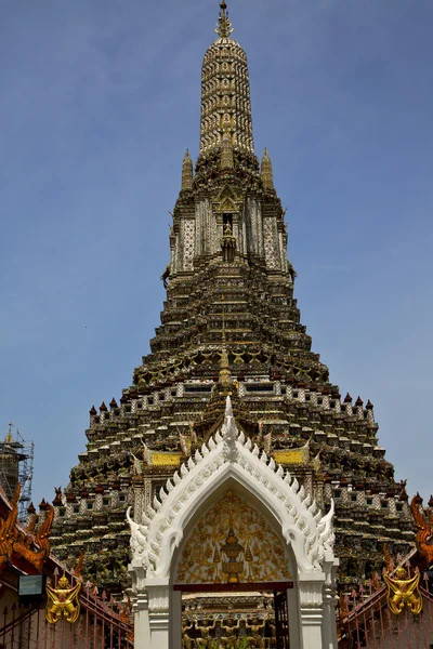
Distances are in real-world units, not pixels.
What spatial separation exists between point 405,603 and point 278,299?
33.6 meters

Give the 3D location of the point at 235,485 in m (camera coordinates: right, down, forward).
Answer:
(0.23, 1.97, 10.28)

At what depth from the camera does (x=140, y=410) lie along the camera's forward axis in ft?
114

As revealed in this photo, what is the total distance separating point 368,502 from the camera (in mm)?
30375

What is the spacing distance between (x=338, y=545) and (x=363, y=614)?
58.0 feet

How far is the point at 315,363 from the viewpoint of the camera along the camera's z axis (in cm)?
3875

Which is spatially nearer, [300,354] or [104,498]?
[104,498]

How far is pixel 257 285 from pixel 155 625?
113 ft

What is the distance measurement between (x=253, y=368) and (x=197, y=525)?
24480 millimetres

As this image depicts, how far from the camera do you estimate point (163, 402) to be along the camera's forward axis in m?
33.4

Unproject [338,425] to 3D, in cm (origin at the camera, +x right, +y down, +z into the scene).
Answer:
(513, 427, 3534)

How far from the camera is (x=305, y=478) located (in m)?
25.2

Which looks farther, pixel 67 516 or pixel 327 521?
pixel 67 516

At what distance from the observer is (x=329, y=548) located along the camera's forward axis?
392 inches

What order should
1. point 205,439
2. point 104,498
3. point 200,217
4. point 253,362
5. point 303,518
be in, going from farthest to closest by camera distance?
point 200,217 > point 253,362 > point 104,498 > point 205,439 > point 303,518

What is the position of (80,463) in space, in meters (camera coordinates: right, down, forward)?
(-5.67, 5.80, 34.97)

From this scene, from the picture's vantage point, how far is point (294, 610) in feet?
33.2

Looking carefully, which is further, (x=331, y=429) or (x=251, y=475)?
(x=331, y=429)

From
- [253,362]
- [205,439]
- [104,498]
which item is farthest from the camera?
[253,362]

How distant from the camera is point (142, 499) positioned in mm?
25281

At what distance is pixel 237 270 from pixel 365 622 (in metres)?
31.9

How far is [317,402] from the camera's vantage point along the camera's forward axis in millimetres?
35781

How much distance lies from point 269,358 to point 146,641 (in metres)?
27.0
